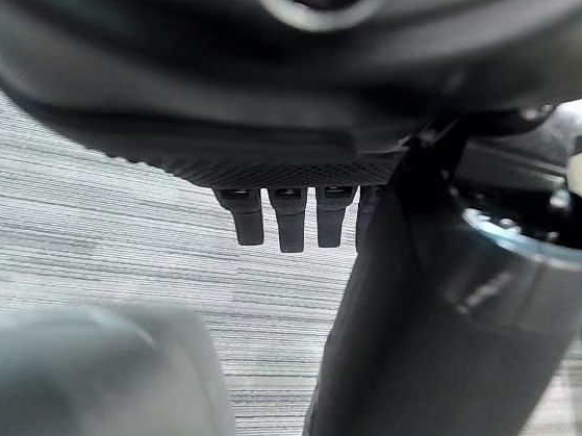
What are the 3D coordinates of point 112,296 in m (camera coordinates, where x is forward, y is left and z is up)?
(0.555, 0.296, -0.131)

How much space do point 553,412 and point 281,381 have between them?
700 millimetres

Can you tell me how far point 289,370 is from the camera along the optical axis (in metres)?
0.597

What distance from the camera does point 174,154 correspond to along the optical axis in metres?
0.069

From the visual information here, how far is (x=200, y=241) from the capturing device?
595 mm

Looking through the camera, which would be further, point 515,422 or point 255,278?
point 255,278

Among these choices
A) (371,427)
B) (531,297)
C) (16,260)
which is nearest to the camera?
(531,297)

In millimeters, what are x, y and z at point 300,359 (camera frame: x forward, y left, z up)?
(605, -19, -271)

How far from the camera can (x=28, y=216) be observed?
0.555 m

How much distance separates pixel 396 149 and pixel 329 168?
0.019 meters

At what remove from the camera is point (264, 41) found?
0.046m

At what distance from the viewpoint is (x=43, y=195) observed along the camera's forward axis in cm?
56.5

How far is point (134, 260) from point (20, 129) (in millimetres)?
296

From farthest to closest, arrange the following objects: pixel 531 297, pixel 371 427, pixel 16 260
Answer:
pixel 16 260 → pixel 371 427 → pixel 531 297

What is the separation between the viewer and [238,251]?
607 mm

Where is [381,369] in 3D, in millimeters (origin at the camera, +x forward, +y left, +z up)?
(68, -20, -33)

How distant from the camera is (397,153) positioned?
74 mm

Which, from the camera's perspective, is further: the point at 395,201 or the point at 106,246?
the point at 106,246

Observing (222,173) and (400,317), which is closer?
(400,317)

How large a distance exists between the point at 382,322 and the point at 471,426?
0.028m

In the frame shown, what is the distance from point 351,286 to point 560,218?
4.6 centimetres

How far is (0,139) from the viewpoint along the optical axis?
22.28 inches
